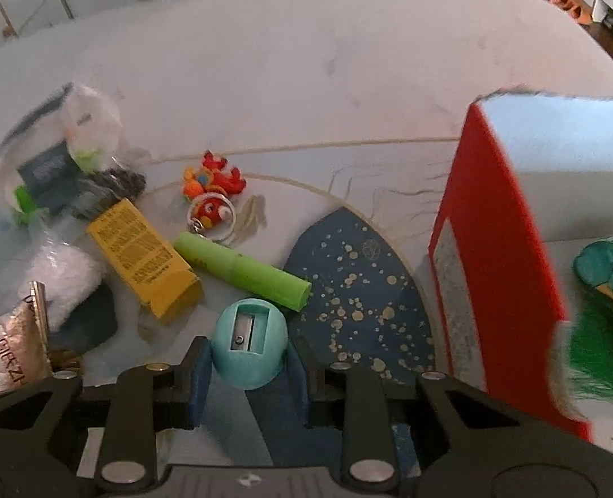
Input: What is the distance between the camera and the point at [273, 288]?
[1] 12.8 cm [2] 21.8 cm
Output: 2
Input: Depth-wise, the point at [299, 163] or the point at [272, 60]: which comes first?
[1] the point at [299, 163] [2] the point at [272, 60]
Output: 1
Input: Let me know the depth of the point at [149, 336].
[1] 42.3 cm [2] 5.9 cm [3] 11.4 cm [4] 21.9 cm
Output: 4
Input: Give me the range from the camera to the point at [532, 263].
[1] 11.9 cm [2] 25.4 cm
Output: 1
